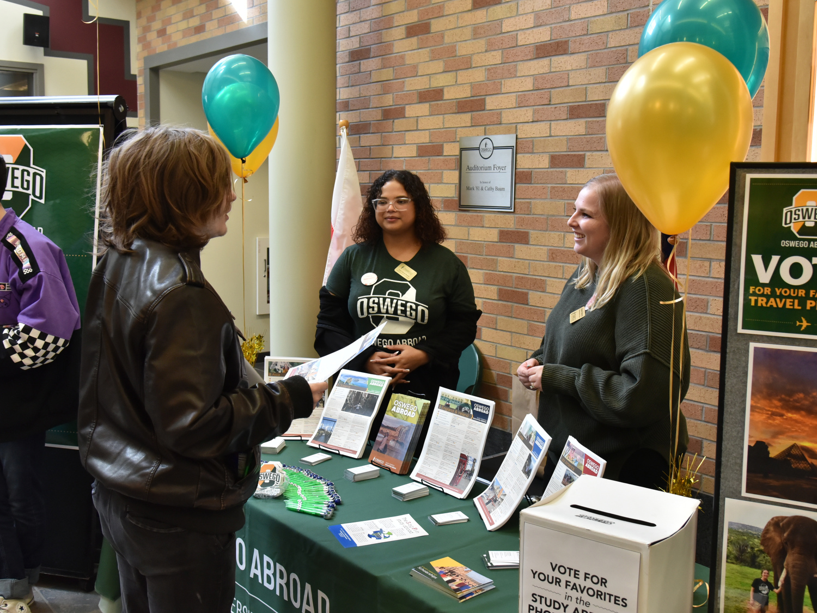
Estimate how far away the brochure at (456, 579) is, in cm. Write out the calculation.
Opposite edges: (409, 572), (494, 587)
Real size ≈ 17.9 cm
Size in the image = √((494 - 409)² + (587 - 572)²) = 86 px
Focal length ≈ 690 px
Depth = focal length × real size / size in the image = 690 × 17.9 / 86 = 143.6 cm
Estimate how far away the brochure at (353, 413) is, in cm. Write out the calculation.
Opposite edges: (363, 372), (333, 451)
Real size ≈ 27.2 cm
Size in the image = √((363 - 333)² + (451 - 372)²) = 85 px
Depth = focal length × real size / size in the image = 690 × 27.2 / 85 = 220.8 cm
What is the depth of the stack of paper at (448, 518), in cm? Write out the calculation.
Opposite edges: (430, 520), (466, 515)
Real size ≈ 9.2 cm
Size in the image = √((466 - 430)² + (520 - 515)²) = 36 px
Depth = focal length × real size / size in the image = 690 × 9.2 / 36 = 176.3 cm
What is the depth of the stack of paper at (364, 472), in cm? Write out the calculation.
Opposite edges: (343, 476), (380, 468)
Real size ≈ 10.6 cm
Size in the image = √((380 - 343)² + (476 - 468)²) = 38 px
Depth = focal length × real size / size in the image = 690 × 10.6 / 38 = 192.5 cm
